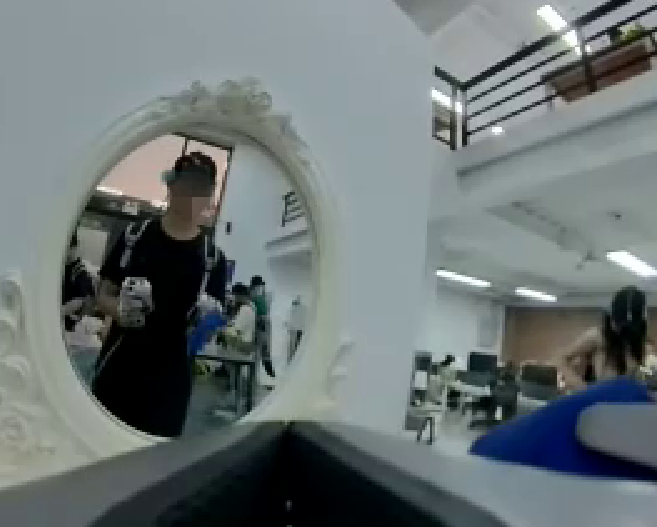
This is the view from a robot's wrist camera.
What's the camera's distance to point (x=575, y=93)?
A. 451.0 centimetres B. 254.9 centimetres
B
What's the camera's distance to point (x=311, y=96)?
A. 36.3 centimetres B. 76.9 centimetres
B
What's the camera's distance to point (x=306, y=380)?
A. 139.1 centimetres B. 557.8 centimetres C. 278.6 centimetres D. 69.5 centimetres
D
What's the camera's distance to point (x=478, y=118)?
A. 177.0 centimetres B. 350.4 centimetres
B
